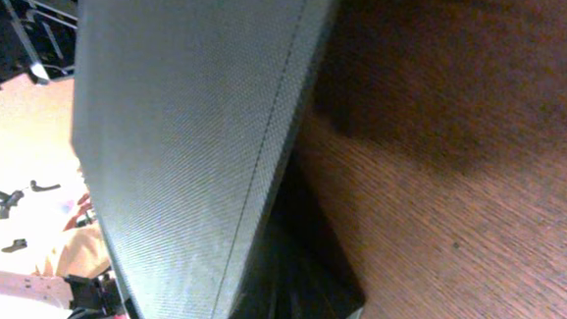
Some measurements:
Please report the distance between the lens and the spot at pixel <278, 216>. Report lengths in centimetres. About 18.7 cm.
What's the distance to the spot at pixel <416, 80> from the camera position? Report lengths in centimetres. I'd estimate 9.9 cm.
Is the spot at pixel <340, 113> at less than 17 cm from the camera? yes
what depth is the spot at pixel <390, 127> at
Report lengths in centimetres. 11.1 cm or so.
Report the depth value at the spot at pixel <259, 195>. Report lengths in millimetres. Roughly 79 mm.
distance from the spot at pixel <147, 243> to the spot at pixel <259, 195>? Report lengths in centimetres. About 7.3 cm apart.
